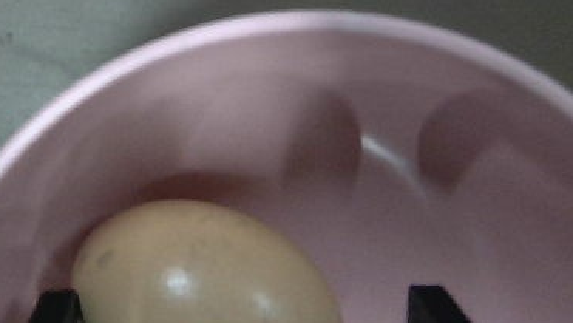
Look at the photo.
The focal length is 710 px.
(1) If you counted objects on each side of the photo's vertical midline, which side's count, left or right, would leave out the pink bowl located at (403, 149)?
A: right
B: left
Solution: B
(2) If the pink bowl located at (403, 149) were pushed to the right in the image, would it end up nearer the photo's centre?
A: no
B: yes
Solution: A
